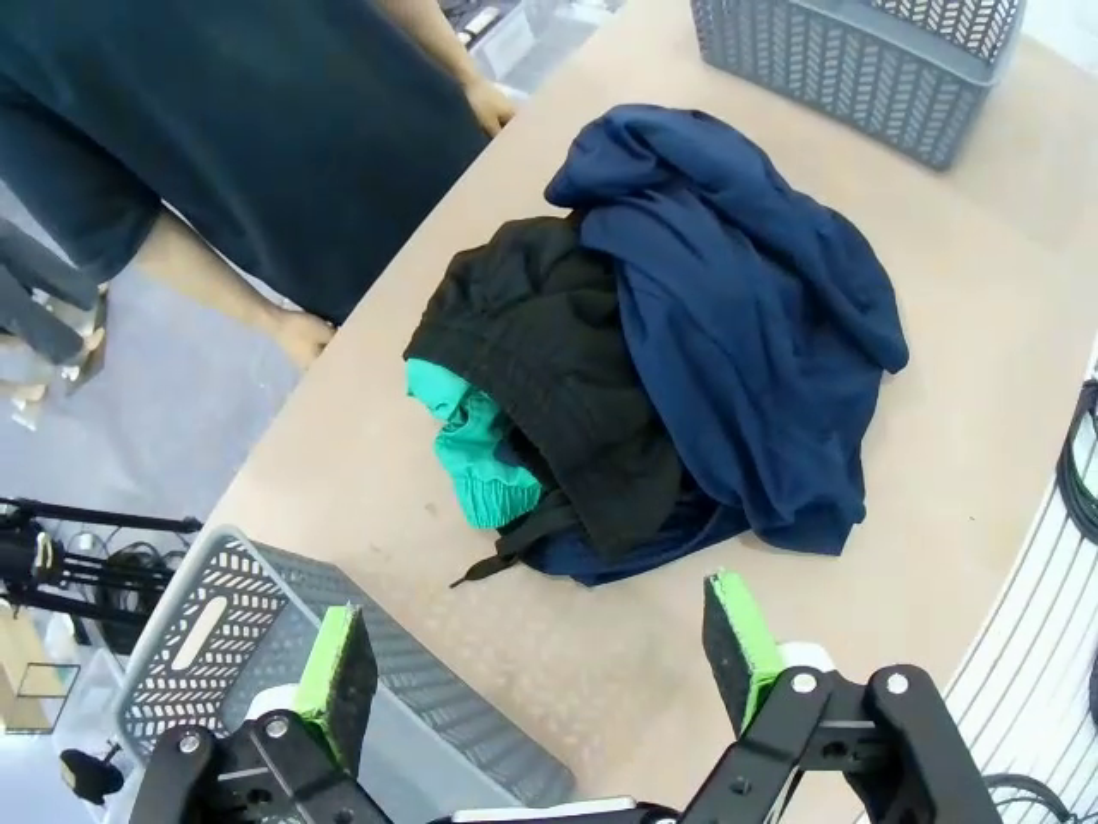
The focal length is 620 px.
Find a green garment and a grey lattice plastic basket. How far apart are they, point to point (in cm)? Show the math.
Green garment: pixel (498, 493), depth ≈ 39.8 cm
Grey lattice plastic basket: pixel (904, 69), depth ≈ 38.2 cm
Offset across the image ≈ 45.6 cm
Depth offset = 39.8 - 38.2 = 1.6 cm
Straight-line distance = sqrt(offset across the image^2 + depth offset^2) = sqrt(45.6^2 + 1.6^2) = 45.6 cm
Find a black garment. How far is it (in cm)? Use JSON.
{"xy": [520, 318], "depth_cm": 35.9}
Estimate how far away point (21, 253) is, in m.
1.55
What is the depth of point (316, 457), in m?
0.53
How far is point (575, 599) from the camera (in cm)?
43.9
